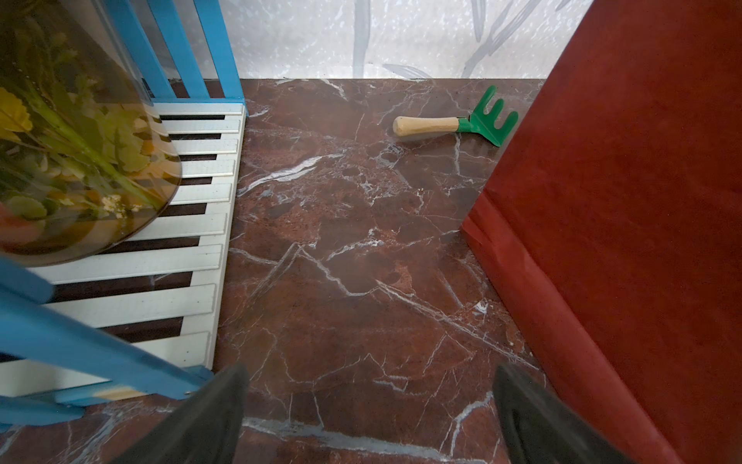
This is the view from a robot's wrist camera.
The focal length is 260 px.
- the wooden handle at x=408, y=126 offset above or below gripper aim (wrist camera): 5.1 centimetres up
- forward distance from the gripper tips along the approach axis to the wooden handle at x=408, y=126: 27.4 centimetres
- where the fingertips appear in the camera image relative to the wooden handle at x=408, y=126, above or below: below
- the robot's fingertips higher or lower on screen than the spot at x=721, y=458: higher
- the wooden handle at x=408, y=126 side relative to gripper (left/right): right
